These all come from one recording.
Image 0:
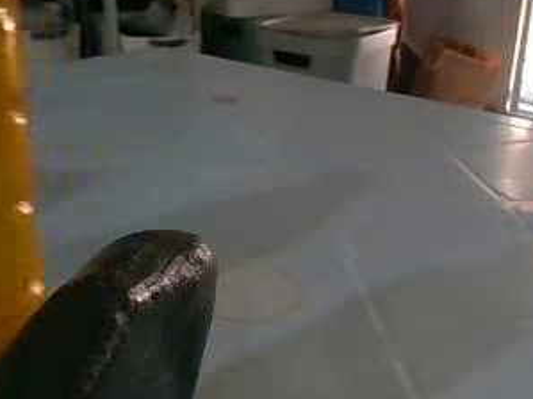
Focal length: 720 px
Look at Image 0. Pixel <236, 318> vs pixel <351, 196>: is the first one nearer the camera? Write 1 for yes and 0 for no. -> 1
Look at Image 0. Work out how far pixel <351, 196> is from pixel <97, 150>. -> Around 0.166 m
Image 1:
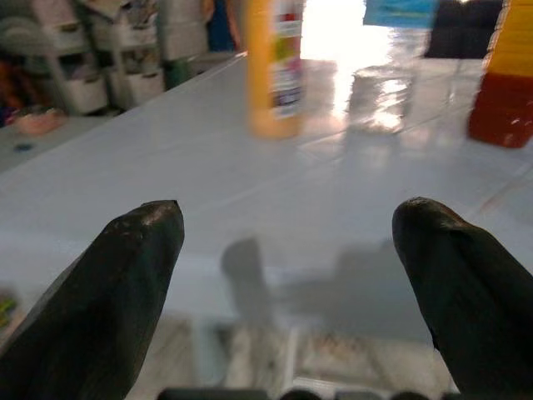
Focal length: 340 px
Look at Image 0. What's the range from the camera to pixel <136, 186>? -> Around 0.420 m
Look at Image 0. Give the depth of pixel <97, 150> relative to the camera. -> Around 0.474 m
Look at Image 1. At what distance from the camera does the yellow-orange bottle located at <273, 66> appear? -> Around 0.276 m
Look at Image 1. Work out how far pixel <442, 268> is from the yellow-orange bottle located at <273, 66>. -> Around 0.238 m
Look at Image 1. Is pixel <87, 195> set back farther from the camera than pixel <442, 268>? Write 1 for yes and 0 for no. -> 1
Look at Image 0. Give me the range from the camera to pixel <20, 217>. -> Around 0.155 m
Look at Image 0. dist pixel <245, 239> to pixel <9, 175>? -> Around 0.212 m
